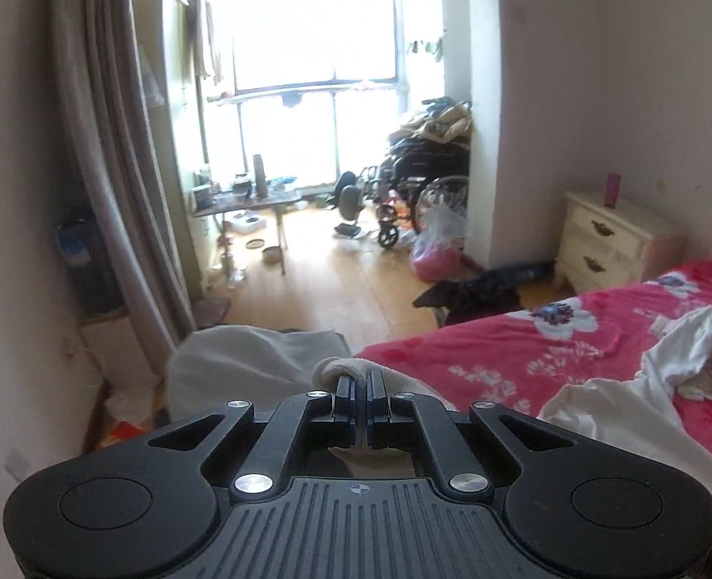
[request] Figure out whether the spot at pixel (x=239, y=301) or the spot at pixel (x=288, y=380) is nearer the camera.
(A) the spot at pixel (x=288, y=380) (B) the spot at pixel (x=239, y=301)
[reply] A
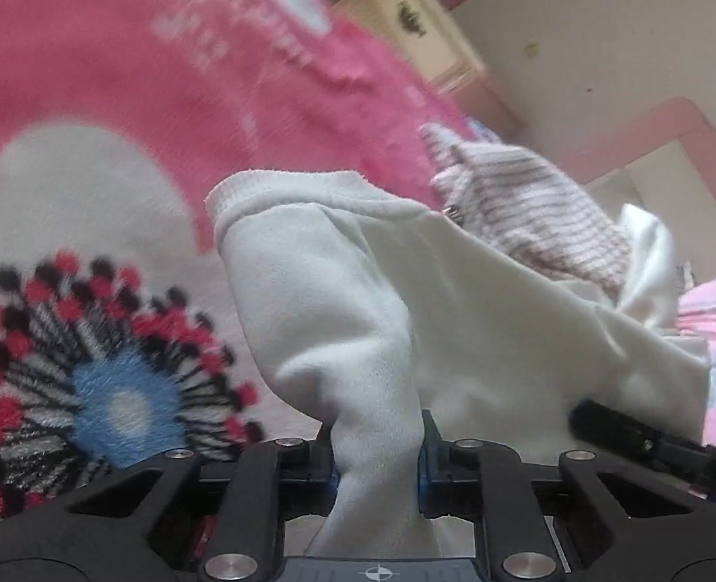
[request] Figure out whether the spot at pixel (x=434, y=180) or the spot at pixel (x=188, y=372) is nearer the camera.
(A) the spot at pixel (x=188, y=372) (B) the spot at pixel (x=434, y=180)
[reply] A
